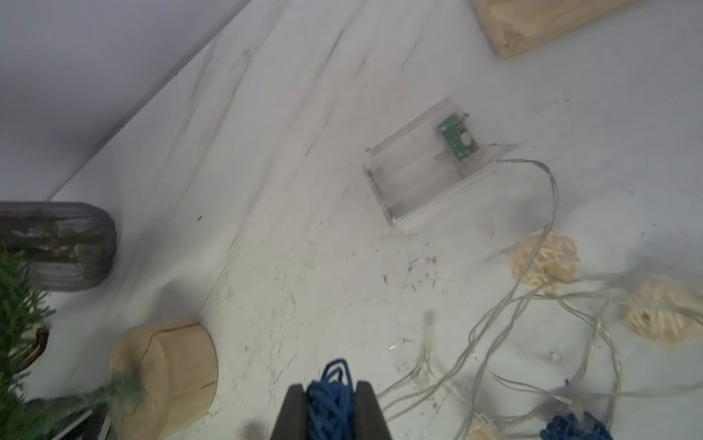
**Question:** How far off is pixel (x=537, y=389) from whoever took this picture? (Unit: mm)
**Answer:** 197

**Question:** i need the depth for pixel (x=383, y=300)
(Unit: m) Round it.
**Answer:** 0.24

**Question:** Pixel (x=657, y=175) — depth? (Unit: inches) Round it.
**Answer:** 8

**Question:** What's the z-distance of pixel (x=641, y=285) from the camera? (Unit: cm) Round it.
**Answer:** 19

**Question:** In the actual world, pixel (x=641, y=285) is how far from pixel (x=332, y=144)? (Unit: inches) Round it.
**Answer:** 9

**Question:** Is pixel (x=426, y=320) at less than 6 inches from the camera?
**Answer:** no

